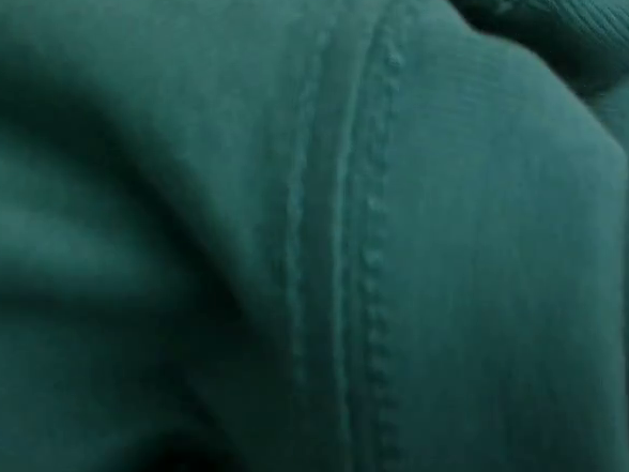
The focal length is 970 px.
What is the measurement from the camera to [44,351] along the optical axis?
106 mm

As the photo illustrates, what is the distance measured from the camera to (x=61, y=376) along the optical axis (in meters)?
0.106

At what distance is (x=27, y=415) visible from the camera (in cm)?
10.6

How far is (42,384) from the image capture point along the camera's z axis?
0.106 meters

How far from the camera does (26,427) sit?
10.6 cm

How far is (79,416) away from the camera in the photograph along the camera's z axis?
0.350 ft

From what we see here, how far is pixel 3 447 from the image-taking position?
0.106 metres
